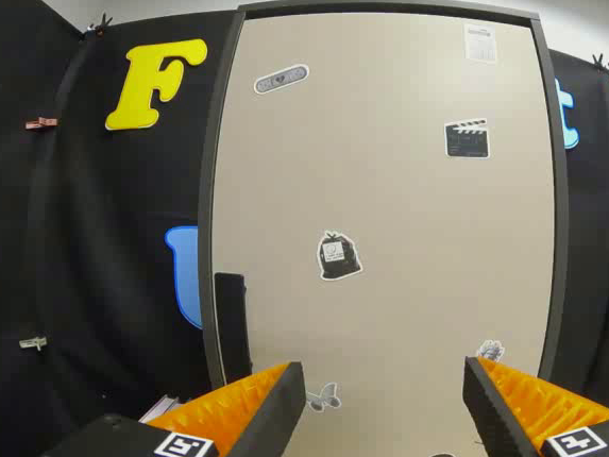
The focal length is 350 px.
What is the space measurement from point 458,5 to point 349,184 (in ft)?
0.82

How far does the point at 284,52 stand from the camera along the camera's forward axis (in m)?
0.32

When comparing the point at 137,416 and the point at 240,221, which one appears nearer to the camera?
the point at 240,221

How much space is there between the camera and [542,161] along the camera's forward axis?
26.7 centimetres

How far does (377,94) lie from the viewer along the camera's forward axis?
0.985 feet

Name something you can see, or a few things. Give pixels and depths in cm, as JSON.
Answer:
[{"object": "paper label", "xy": [480, 41], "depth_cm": 27.6}, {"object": "shoe cabinet door", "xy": [387, 246], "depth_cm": 29.9}, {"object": "clapperboard", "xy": [467, 138], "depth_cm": 28.3}, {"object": "dark vertical handle", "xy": [231, 325], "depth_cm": 32.0}]

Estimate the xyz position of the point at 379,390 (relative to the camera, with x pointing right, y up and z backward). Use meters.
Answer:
(0.064, -0.181, -0.299)

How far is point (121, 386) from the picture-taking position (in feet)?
2.64

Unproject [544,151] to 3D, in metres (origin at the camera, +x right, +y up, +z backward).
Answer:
(0.224, 0.085, -0.266)

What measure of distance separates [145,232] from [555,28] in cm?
147.3

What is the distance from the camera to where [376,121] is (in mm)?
301

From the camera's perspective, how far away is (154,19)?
84.9 cm

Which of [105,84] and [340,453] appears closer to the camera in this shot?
[340,453]

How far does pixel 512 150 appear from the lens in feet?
0.90

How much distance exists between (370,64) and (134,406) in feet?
3.59

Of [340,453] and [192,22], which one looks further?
[192,22]

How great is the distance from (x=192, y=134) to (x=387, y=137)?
2.201ft

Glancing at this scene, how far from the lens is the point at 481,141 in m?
0.28
